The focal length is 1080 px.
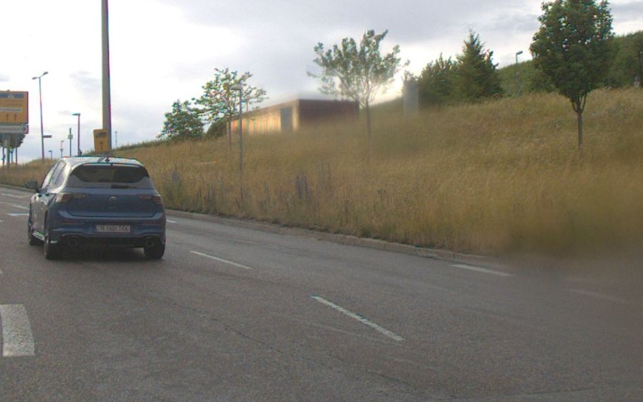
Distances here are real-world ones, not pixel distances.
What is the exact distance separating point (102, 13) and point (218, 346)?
123 feet

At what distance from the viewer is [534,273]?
15271 mm

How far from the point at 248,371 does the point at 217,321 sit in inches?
86.0

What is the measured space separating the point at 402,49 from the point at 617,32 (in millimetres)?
11007

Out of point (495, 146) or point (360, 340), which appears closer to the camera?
point (360, 340)

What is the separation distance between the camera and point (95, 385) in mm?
7149

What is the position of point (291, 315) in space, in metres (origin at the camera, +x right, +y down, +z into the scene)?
(-0.29, 1.03, 10.25)

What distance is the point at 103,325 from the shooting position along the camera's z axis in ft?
31.5

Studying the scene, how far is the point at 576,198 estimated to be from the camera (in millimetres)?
20270

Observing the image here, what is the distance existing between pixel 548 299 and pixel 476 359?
14.1 feet

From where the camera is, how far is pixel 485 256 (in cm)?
1696

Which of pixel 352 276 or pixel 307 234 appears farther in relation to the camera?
pixel 307 234

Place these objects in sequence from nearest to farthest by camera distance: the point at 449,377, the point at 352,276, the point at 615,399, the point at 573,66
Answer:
the point at 615,399, the point at 449,377, the point at 352,276, the point at 573,66

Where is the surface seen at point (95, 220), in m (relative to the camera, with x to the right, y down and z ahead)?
(-3.08, 0.26, 14.60)

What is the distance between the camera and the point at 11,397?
6787 mm

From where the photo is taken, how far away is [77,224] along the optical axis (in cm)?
1461

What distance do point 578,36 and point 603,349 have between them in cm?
2569

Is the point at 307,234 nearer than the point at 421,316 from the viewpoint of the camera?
No

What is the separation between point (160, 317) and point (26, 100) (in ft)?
178

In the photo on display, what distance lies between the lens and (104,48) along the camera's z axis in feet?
145

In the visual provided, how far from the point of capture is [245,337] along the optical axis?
29.5ft

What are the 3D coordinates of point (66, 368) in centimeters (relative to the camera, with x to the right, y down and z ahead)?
(-180, 113, 762)

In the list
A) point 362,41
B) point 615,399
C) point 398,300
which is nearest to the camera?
point 615,399
